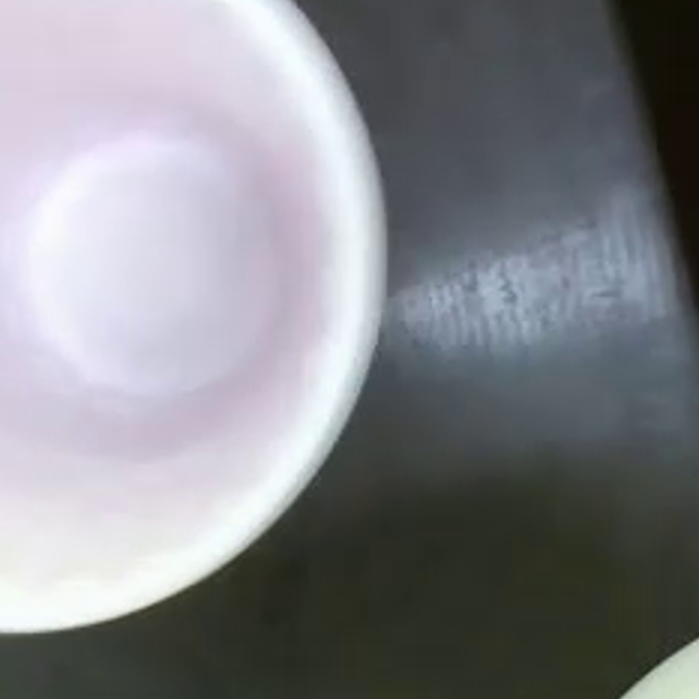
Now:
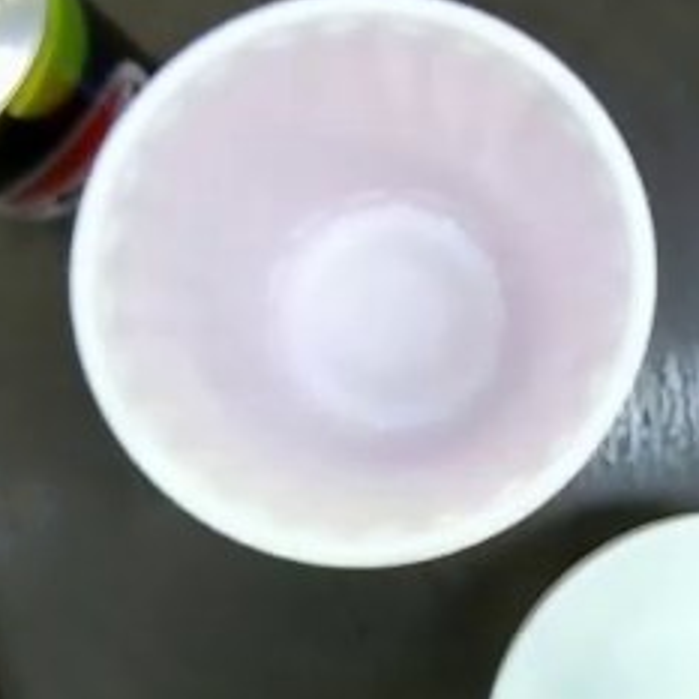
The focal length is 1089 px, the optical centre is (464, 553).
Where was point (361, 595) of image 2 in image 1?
hidden
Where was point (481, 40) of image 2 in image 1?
out of view
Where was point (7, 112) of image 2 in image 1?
out of view
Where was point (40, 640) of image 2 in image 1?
out of view
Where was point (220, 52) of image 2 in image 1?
out of view
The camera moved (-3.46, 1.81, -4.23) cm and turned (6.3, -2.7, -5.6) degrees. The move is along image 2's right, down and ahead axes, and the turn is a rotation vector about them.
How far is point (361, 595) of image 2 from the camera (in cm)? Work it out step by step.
Same point in image 1: hidden, so can't triangulate
Depth by eye ≈ 29.2 cm
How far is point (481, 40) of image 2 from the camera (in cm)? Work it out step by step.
Same point in image 1: out of view, so can't triangulate
Depth by eye ≈ 16.9 cm
